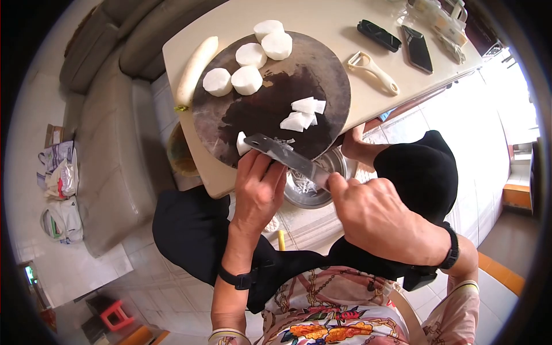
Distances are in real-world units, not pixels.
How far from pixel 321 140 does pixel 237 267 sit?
0.835ft

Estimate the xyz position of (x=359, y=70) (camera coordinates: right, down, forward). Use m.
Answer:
(0.176, -0.232, 0.285)

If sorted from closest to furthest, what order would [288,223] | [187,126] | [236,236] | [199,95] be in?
[236,236] → [199,95] → [187,126] → [288,223]

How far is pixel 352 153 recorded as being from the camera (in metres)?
0.556

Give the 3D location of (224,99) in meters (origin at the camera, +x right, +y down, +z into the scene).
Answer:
(-0.097, -0.159, 0.304)

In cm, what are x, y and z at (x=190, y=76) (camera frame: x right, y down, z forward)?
(-18.3, -22.8, 30.1)

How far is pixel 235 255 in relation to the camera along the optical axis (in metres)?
0.271

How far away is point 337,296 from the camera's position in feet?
0.887

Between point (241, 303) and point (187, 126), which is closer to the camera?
point (241, 303)

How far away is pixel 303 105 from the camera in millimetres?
267

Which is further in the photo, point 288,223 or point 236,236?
point 288,223

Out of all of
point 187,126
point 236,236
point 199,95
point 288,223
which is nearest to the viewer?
point 236,236

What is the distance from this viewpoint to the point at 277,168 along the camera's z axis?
0.832ft

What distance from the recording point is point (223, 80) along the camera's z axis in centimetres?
26.9

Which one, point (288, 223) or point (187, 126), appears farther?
point (288, 223)

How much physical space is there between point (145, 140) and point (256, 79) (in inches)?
31.90

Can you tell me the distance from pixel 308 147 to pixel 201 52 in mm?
330

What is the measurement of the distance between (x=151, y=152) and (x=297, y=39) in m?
0.864

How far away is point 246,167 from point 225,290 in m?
0.225

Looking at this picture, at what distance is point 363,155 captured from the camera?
501 millimetres

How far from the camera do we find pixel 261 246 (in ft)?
1.387

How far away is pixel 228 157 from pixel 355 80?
0.300m

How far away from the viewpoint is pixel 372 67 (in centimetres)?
26.4
